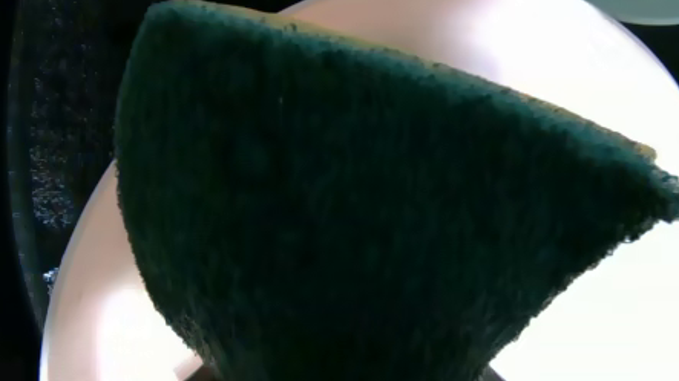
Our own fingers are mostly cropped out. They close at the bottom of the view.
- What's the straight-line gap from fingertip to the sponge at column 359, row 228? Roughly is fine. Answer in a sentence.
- The distance separating the sponge at column 359, row 228 from the fingertips is 0.05 m.
